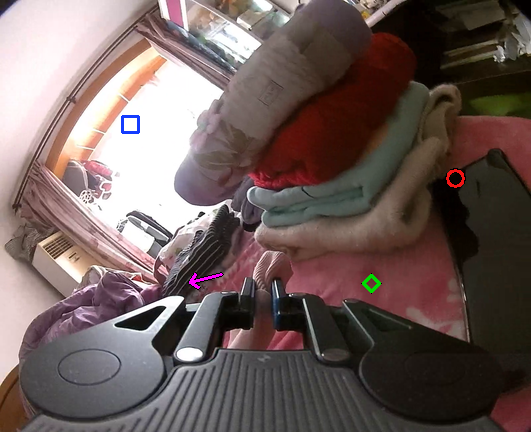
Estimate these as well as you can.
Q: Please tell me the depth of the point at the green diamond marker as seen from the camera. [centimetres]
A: Looks like 15.9 centimeters.
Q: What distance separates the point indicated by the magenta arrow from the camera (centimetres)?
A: Approximately 42.9 centimeters.
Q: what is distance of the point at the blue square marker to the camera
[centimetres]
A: The depth is 300.6 centimeters.
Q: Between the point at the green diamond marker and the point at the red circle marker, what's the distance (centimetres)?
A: About 10.4 centimeters.
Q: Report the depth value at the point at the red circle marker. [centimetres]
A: 14.3 centimeters from the camera.
